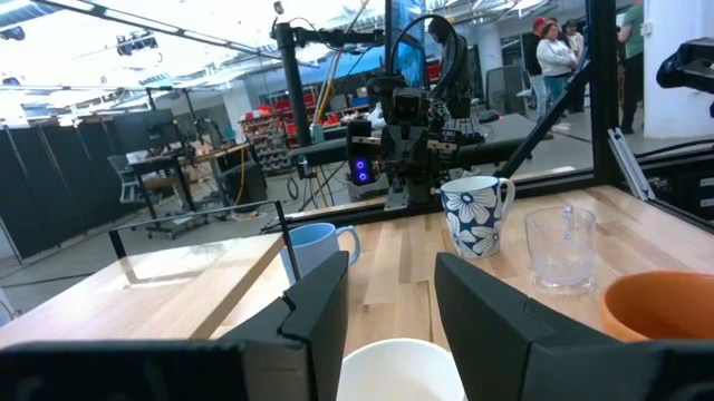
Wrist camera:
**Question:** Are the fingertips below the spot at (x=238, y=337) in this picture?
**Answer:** Nope

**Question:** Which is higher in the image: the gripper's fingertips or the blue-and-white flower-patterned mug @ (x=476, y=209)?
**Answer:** The blue-and-white flower-patterned mug @ (x=476, y=209)

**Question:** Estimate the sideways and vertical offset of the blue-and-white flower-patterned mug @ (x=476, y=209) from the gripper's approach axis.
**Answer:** 6.0 inches right, 4.9 inches down

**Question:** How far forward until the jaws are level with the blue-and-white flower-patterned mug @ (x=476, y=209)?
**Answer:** 14.8 inches

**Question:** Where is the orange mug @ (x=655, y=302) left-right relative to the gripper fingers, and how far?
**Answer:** 8.1 inches right

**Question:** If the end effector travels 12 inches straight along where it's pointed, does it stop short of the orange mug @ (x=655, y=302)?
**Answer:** Nope

